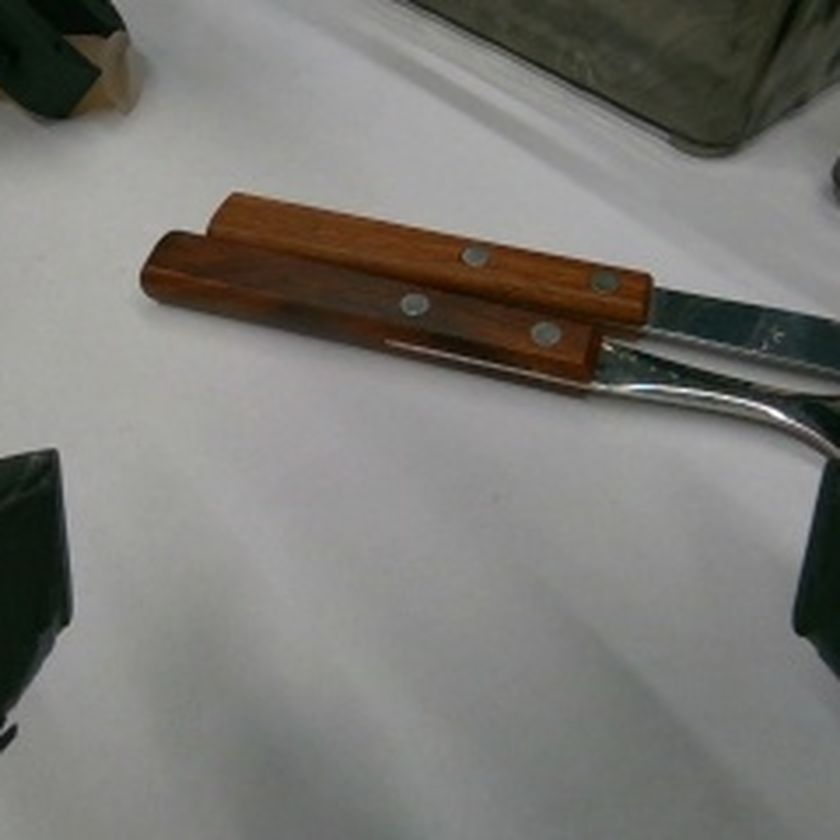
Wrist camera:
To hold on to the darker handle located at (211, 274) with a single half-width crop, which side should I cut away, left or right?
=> right
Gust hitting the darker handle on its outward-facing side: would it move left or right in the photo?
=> right
